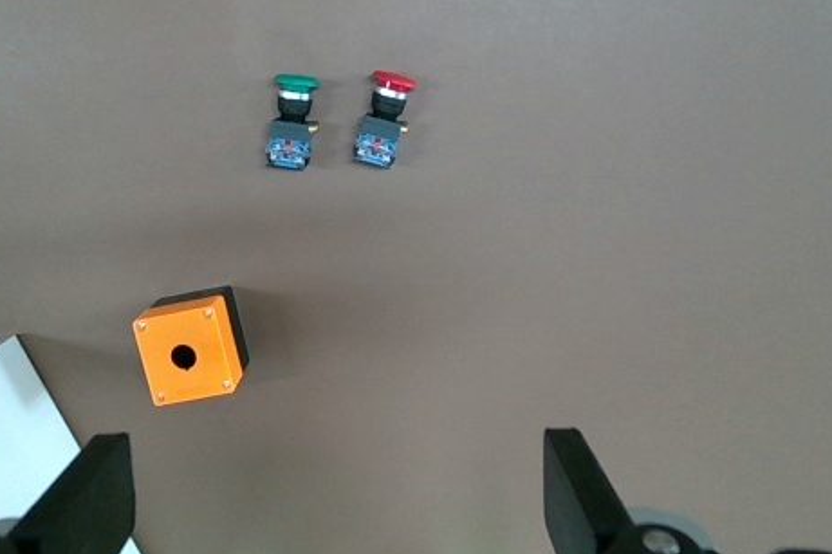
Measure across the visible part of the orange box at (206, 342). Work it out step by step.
Actual size: about 8.6 cm
Opposite edges: (142, 359), (242, 334)
Size in the image = sqrt((242 - 142)^2 + (359 - 334)^2) = 103 px
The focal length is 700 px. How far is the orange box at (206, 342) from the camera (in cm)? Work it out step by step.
Depth = focal length * actual size / size in the image = 700 * 8.6 / 103 = 58.4 cm
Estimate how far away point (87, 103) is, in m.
0.618
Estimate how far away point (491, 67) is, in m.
0.604
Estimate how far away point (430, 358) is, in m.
0.646
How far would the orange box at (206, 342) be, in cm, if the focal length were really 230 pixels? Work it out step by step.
Depth = focal length * actual size / size in the image = 230 * 8.6 / 103 = 19.2 cm
